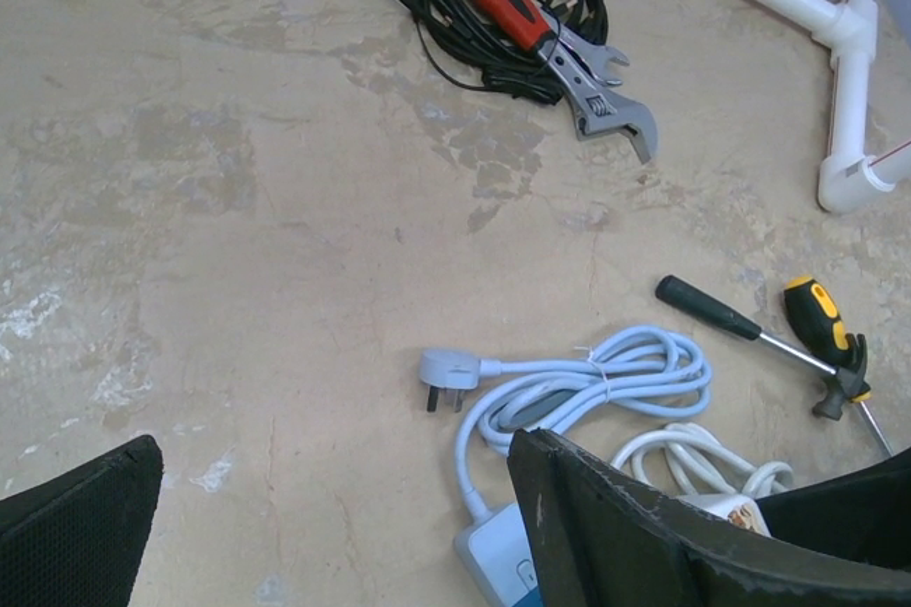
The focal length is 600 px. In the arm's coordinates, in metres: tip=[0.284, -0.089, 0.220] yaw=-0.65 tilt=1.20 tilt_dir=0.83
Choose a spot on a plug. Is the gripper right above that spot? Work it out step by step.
Plug: pixel (449, 367)
Where the gripper would land: (275, 504)
Offset right in the picture: about 0.094 m
Offset up in the picture: about 0.078 m
Picture right, in the arm's axes = (cos(yaw), sin(yaw)) = (cos(-0.65), sin(-0.65)) = (0.796, -0.605)
Picture up, in the arm's axes = (-sin(yaw), cos(yaw)) = (0.605, 0.796)
Move = offset right * picture right + offset up * picture up = 0.094 * (0.796, -0.605) + 0.078 * (0.605, 0.796) = (0.122, 0.005) m
Target = tip + move = (0.284, -0.089) + (0.122, 0.005) = (0.406, -0.084) m
Distance to move = sqrt(0.122^2 + 0.005^2) = 0.122 m
Lined up (within 0.02 m)? 0.122 >= 0.02, so no
